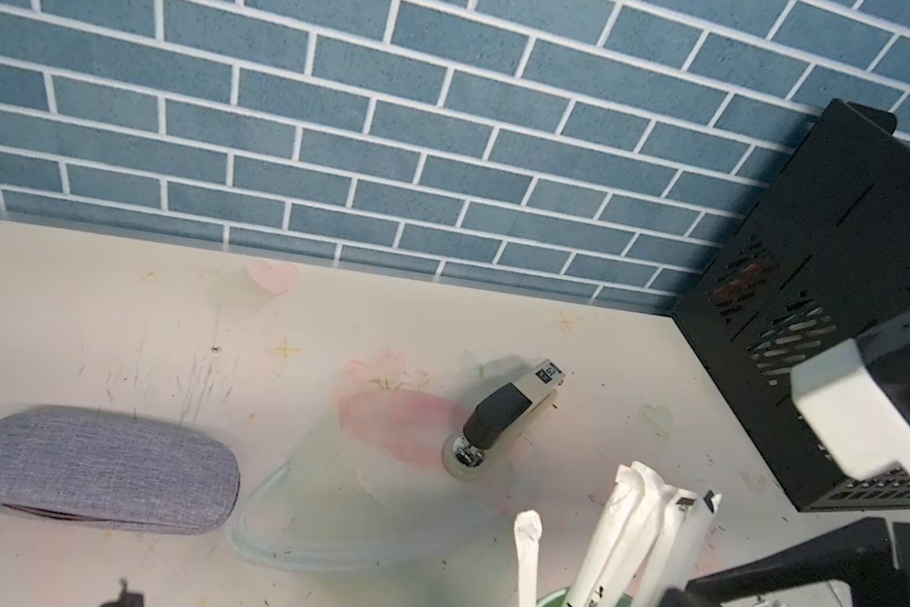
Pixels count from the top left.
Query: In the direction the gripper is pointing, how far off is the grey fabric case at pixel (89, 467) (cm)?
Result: 19.5 cm.
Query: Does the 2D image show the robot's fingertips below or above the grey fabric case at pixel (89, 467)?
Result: Below.
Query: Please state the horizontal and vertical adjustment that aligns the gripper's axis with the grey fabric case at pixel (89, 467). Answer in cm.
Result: 19.2 cm to the left; 15.2 cm down.
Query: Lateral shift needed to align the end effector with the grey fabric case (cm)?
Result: 19.2 cm to the left.
